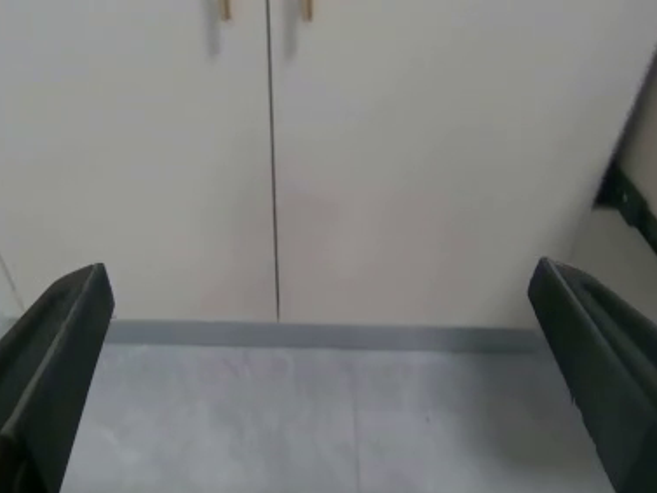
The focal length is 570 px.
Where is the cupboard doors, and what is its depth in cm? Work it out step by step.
Position in the image: (426, 141)
Edge pixels: (274, 155), (609, 155)
Size in pixels = 609 - 274 = 335 px
Real size ~ 41.2 cm
Depth = focal length * real size / size in pixels = 570 * 41.2 / 335 = 70.1 cm
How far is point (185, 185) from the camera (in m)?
0.747
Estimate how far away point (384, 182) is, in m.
0.734
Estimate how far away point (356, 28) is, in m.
0.604
